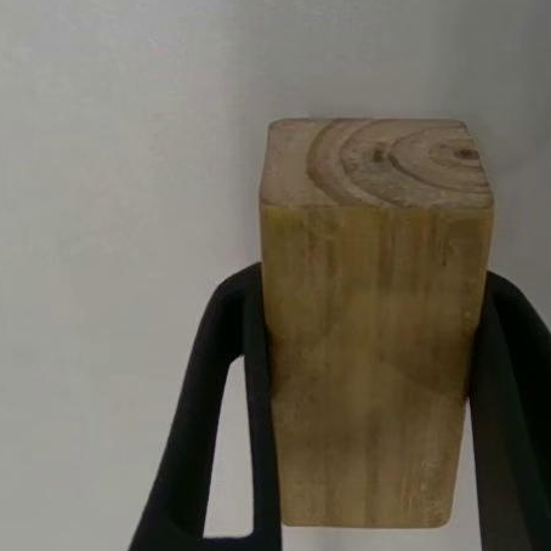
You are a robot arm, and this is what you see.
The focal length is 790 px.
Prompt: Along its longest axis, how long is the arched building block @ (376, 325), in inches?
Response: ~2.6 in

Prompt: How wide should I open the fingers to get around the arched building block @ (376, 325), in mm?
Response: ~28 mm

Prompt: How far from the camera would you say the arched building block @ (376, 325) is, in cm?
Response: ~10.7 cm

